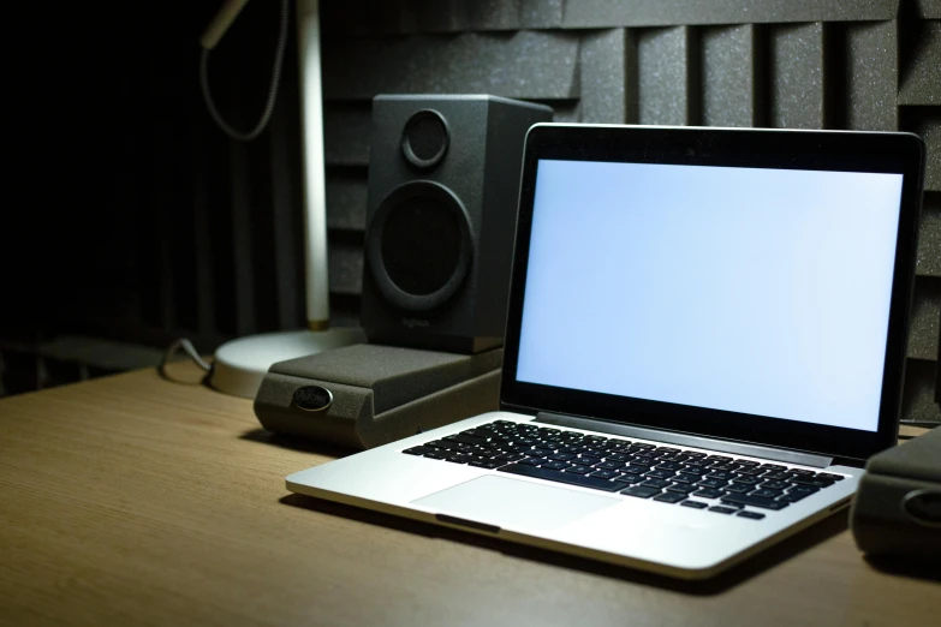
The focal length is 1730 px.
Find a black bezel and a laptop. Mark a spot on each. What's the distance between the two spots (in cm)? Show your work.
Black bezel: pixel (728, 156), depth ≈ 119.5 cm
Laptop: pixel (676, 350), depth ≈ 120.8 cm
Offset in the image plane ≈ 13.8 cm
Depth offset = 120.8 − 119.5 = 1.3 cm
Straight-line distance = √(offset in the image plane² + depth offset²) = √(13.8² + 1.3²) = 13.9 cm
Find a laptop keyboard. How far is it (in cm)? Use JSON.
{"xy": [630, 467], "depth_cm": 113.3}
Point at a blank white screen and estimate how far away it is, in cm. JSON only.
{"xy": [712, 286], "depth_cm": 119.7}
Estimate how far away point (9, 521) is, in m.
1.117
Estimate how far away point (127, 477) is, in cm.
120.1
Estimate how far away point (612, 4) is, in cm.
142.6
